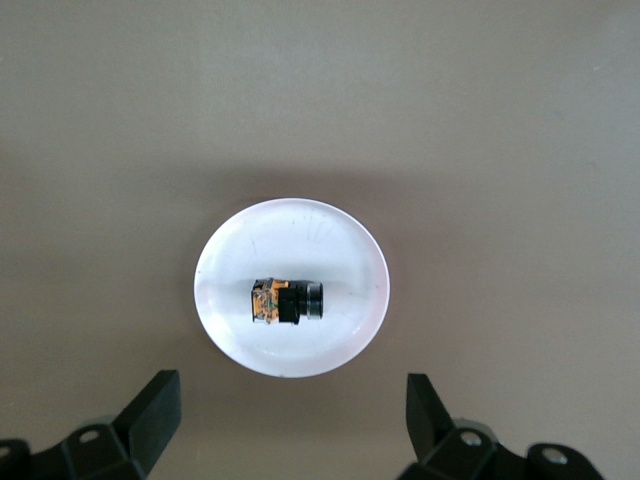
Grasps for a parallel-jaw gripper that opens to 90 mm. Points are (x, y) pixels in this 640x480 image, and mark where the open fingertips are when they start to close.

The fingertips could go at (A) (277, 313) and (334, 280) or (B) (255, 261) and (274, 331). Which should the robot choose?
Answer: B

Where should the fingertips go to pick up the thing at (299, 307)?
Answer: [[280, 262], [289, 329]]

